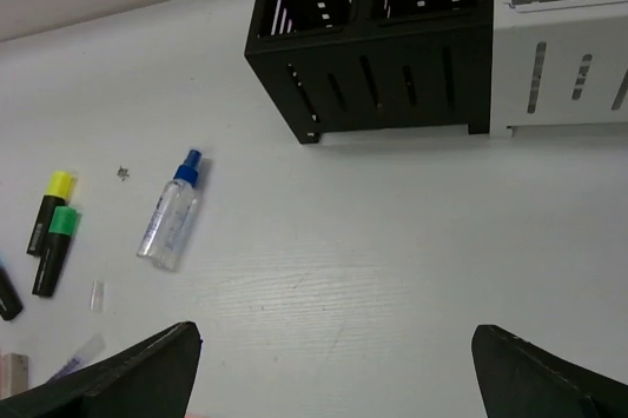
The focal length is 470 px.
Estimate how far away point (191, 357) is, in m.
0.147
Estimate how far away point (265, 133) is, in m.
0.499
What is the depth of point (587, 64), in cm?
32.0
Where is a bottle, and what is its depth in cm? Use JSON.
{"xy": [167, 230], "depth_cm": 46.8}
